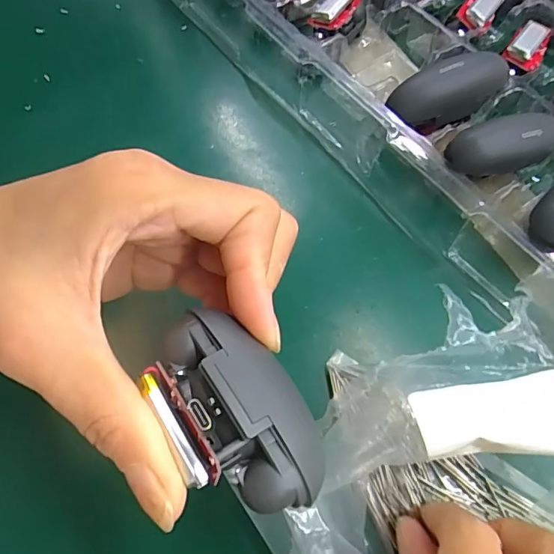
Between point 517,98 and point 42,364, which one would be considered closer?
point 42,364

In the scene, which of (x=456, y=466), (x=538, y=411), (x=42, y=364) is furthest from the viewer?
(x=456, y=466)

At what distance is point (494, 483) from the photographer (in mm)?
194

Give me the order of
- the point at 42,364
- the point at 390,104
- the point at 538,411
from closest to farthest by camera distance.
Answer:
the point at 42,364 < the point at 538,411 < the point at 390,104

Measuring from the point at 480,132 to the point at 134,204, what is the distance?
0.167 meters

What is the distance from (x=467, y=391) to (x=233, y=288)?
0.284 ft

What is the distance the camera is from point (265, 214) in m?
0.145

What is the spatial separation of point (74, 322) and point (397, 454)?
0.354 ft

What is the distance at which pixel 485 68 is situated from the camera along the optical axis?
242 millimetres

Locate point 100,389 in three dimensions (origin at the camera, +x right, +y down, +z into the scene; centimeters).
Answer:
(-4.7, 3.0, 12.7)

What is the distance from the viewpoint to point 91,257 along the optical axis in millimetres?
136

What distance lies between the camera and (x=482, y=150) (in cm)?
22.4

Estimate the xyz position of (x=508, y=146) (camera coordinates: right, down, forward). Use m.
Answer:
(0.109, -0.062, 0.224)

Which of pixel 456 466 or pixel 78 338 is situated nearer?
pixel 78 338

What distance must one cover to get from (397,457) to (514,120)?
16.5 centimetres

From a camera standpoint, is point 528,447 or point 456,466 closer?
point 528,447

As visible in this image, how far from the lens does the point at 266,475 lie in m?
0.127

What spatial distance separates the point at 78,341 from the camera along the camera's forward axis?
0.129 m

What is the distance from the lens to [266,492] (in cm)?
12.7

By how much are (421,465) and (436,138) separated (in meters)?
0.155

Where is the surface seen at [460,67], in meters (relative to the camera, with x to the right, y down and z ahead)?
(0.092, -0.105, 0.238)

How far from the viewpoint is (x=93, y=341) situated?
0.131 metres
